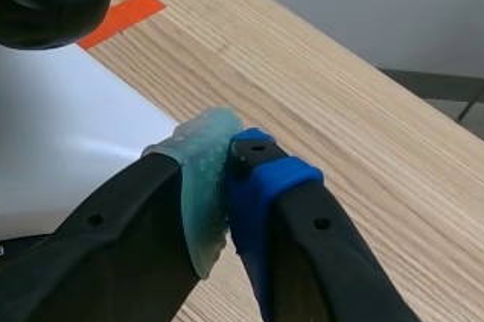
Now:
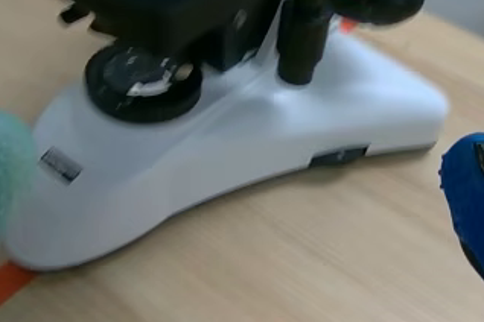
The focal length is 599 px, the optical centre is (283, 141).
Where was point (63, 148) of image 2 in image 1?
out of view
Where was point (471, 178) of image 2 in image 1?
on the gripper
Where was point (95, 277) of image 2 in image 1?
out of view
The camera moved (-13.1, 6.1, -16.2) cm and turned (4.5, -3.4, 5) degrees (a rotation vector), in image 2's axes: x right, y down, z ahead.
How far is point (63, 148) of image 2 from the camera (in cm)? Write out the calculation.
In image 1: out of view, so can't triangulate
Estimated depth ~ 31.8 cm
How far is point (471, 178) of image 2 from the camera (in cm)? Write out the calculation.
In image 1: it moves with the camera, so can't triangulate
Estimated depth ~ 11.3 cm
